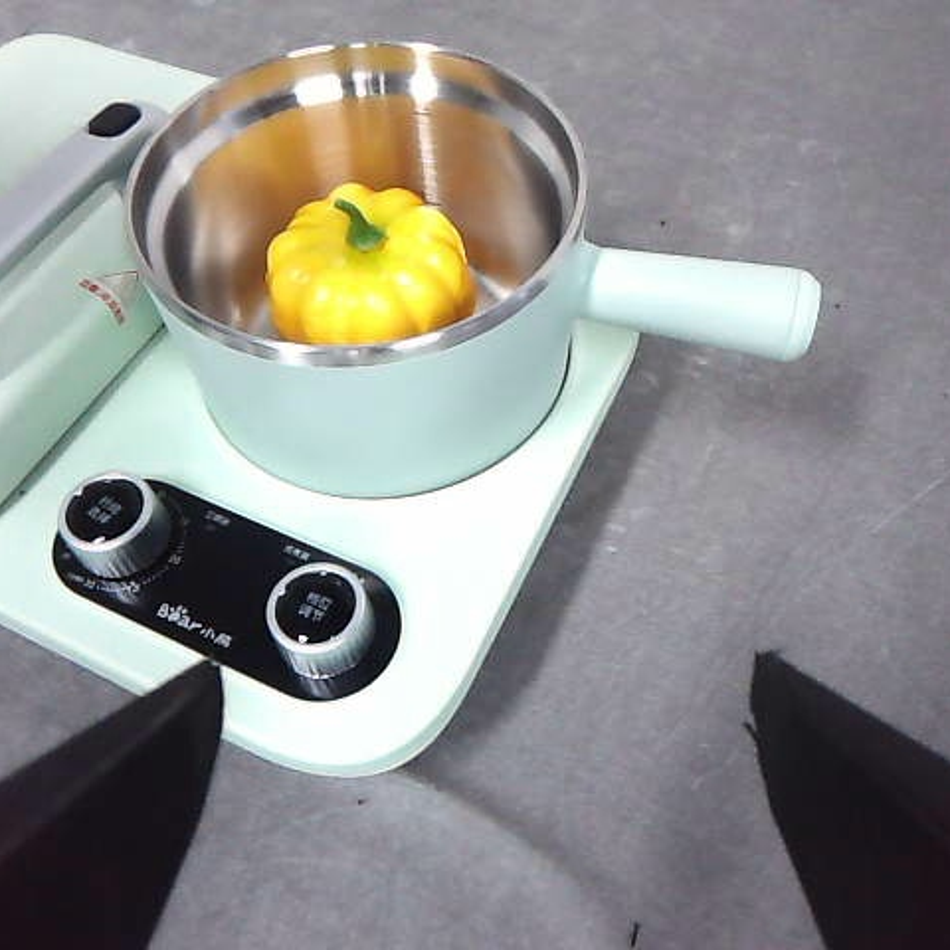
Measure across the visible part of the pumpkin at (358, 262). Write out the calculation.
Physical span ≈ 7.8 cm
Endpoints: (265, 268), (468, 257)
Span in pixels = sqrt((468 - 265)^2 + (268 - 257)^2) = 203 px
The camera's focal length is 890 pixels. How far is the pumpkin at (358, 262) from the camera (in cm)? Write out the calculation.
Distance = focal length * physical span / span in pixels = 890 * 7.8 / 203 = 34.2 cm
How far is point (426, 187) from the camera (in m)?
0.365
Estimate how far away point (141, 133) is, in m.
0.347
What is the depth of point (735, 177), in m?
0.510
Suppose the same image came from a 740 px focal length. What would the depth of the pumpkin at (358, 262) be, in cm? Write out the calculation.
Distance = focal length * physical span / span in pixels = 740 * 7.8 / 203 = 28.4 cm
